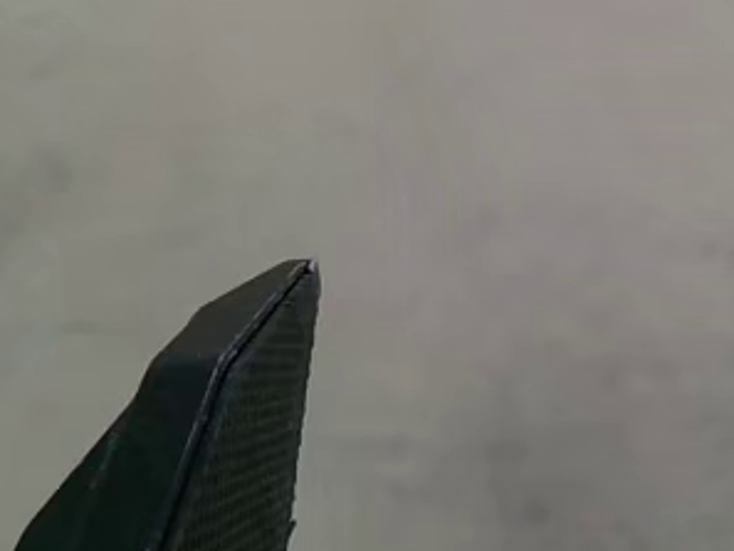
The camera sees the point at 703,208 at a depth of 16.8 cm.
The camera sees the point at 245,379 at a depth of 8.6 cm.
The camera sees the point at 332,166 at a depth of 19.9 cm.
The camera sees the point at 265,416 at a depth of 9.0 cm.
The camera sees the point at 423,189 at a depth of 18.8 cm.
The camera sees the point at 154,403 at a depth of 8.0 cm.
